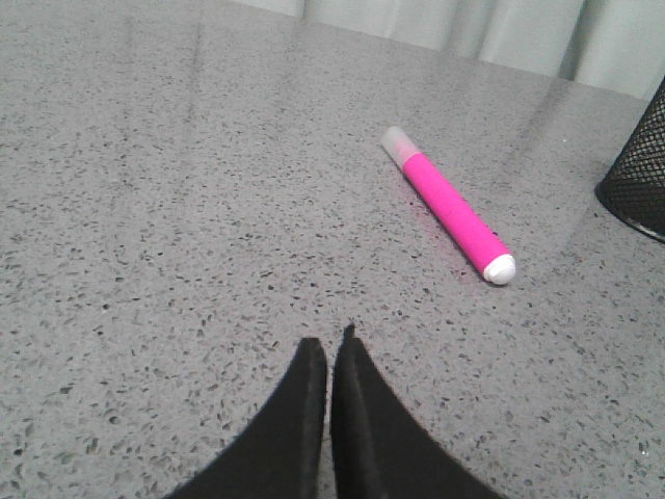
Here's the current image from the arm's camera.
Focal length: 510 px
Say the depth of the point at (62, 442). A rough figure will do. 13 centimeters.
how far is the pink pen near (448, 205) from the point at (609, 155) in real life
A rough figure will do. 22 centimeters.
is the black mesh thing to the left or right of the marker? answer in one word right
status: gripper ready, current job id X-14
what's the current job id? X-14
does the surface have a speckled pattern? yes, it does
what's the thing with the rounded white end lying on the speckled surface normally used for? writing or drawing
